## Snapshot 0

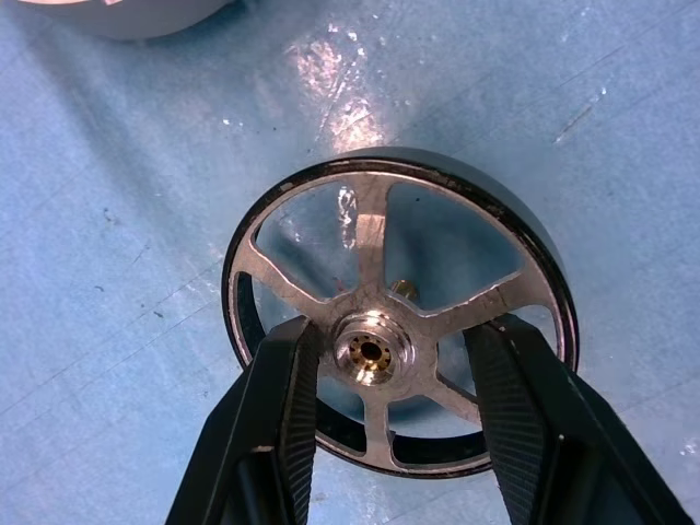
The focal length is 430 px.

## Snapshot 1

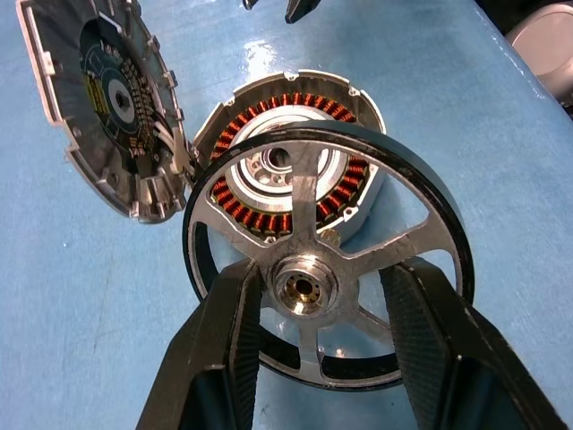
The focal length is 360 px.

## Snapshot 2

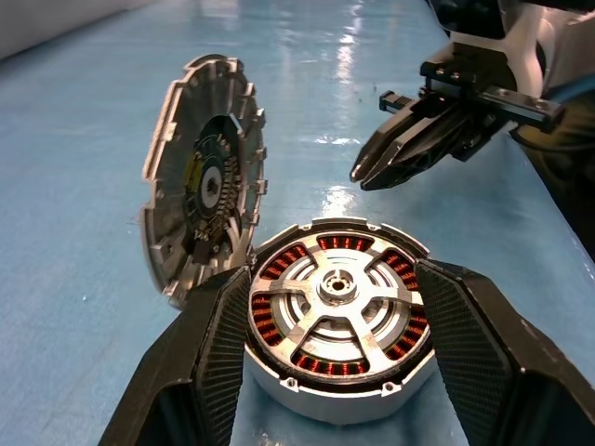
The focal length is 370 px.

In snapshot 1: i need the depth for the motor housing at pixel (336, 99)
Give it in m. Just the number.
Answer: 0.174
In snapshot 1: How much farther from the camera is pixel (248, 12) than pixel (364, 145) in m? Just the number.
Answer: 0.170
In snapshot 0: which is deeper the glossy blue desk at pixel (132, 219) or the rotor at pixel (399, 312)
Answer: glossy blue desk
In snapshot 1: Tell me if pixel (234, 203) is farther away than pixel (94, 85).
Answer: yes
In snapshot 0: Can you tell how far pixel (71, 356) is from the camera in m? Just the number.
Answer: 0.143
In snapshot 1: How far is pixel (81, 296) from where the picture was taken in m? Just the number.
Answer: 0.189
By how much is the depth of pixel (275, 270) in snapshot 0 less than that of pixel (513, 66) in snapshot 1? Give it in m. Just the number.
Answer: 0.085
